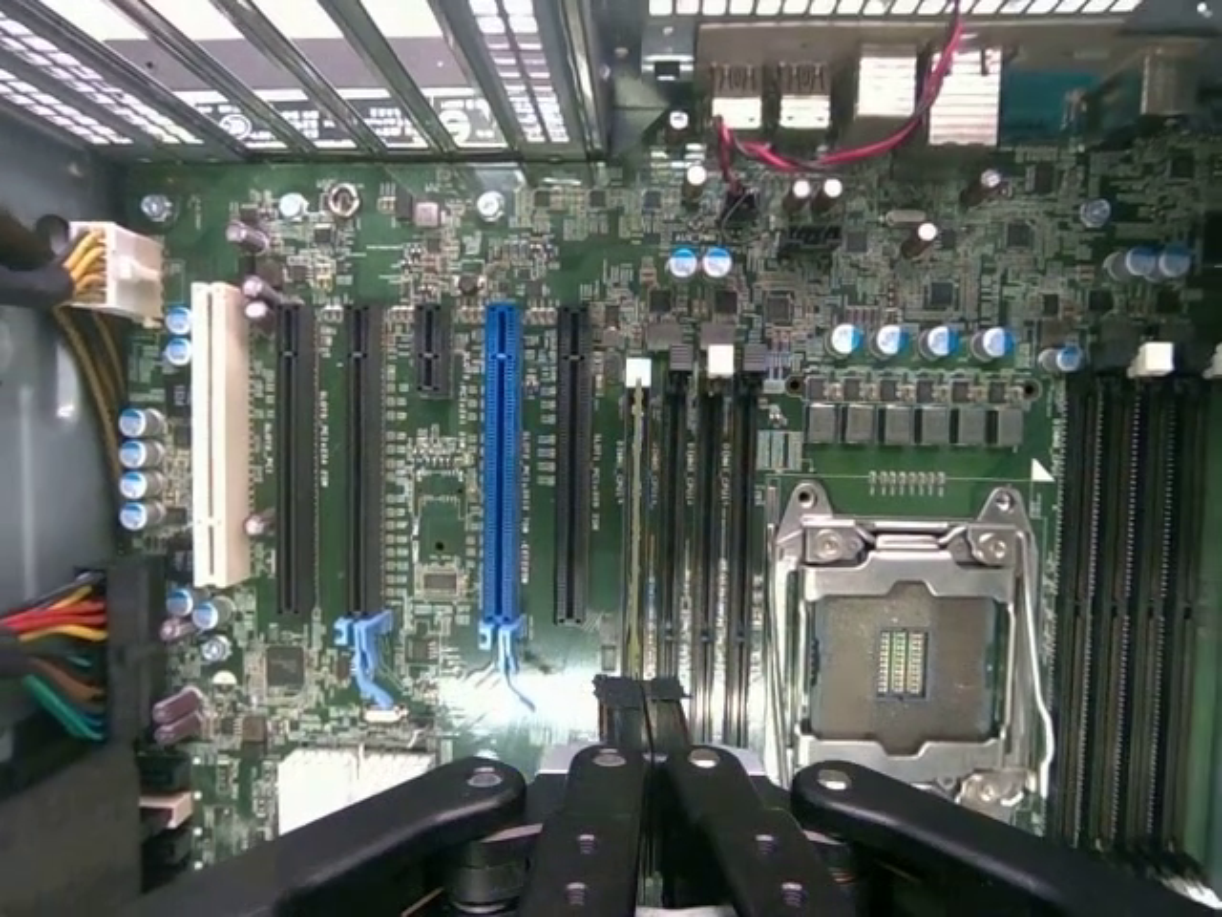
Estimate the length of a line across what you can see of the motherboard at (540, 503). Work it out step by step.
Real span ≈ 30.5 cm
Edges: (124, 515), (1186, 485)
Span in the image = √((1186 - 124)² + (515 - 485)²) = 1062 px
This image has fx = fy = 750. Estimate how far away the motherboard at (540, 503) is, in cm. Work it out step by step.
Depth = focal length × real span / span in the image = 750 × 30.5 / 1062 = 21.5 cm
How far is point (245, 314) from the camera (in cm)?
21.7
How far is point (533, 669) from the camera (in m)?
0.223
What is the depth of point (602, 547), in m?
0.221
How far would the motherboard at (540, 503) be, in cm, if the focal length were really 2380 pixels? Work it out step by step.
Depth = focal length × real span / span in the image = 2380 × 30.5 / 1062 = 68.4 cm
